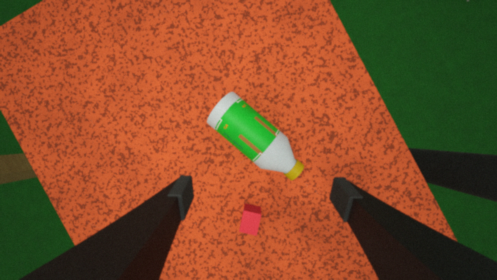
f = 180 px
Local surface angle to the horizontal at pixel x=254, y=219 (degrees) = 0
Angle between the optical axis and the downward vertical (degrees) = 2
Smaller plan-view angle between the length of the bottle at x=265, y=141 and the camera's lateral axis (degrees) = 40
